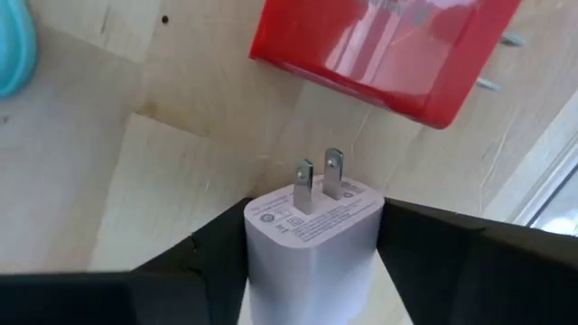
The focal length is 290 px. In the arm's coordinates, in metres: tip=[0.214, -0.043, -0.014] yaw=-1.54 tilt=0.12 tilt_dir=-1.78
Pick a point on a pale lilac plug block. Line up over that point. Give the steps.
Pale lilac plug block: pixel (311, 244)
Going straight down, the gripper lands at: (316, 211)
Offset right in the image ≈ -0.008 m
Offset up in the image ≈ 0.010 m, ignoring height (the point only appears below the landing spot because of the viewpoint)
Image right, in the arm's axes = (cos(yaw), sin(yaw)) = (cos(-1.54), sin(-1.54)) = (0.031, -1.000)
Image up, in the arm's axes = (-sin(yaw), cos(yaw)) = (1.000, 0.031)
Move = offset right × image right + offset up × image up = -0.008 × (0.031, -1.000) + 0.010 × (1.000, 0.031) = (0.010, 0.008) m
Target = tip + move = (0.214, -0.043) + (0.010, 0.008) = (0.224, -0.035) m
Length of the move = √(0.010² + 0.008²) = 0.013 m
Lined up before moving (within 0.02 m)? 0.013 < 0.02, so yes
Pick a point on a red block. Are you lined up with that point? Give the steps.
Red block: pixel (388, 54)
Going straight down, the gripper lands at: (316, 211)
Offset right in the image ≈ 0.010 m
Offset up in the image ≈ 0.056 m
Image right, in the arm's axes = (cos(yaw), sin(yaw)) = (cos(-1.54), sin(-1.54)) = (0.031, -1.000)
Image up, in the arm's axes = (-sin(yaw), cos(yaw)) = (1.000, 0.031)
Move = offset right × image right + offset up × image up = 0.010 × (0.031, -1.000) + 0.056 × (1.000, 0.031) = (0.056, -0.008) m
Target = tip + move = (0.214, -0.043) + (0.056, -0.008) = (0.270, -0.051) m
Length of the move = √(0.056² + (-0.008)²) = 0.057 m
Lined up (within 0.02 m)? 0.057 ≥ 0.02, so no
